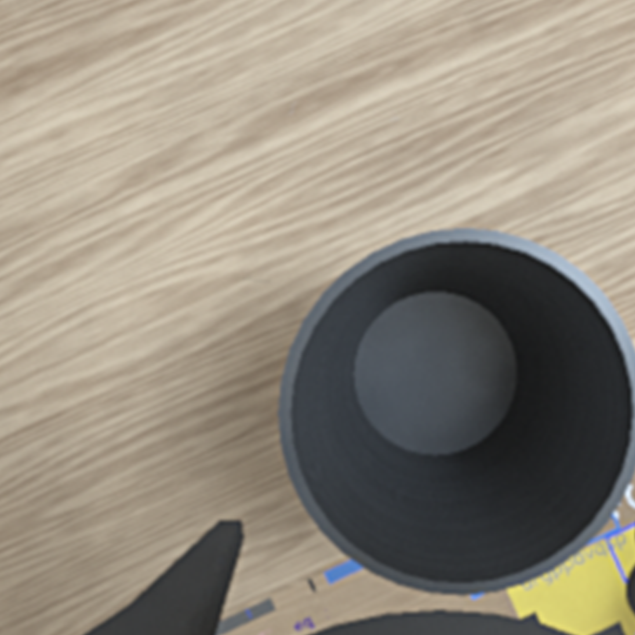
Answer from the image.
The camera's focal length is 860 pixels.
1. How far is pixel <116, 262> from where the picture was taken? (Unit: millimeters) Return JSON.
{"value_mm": 305}
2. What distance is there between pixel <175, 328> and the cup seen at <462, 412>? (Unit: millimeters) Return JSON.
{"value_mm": 103}
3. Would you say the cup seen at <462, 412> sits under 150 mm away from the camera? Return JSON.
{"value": false}
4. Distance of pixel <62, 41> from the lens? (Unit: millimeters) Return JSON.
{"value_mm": 303}
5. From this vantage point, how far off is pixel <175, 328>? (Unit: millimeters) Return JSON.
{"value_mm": 304}
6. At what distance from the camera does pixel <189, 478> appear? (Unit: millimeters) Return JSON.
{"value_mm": 306}
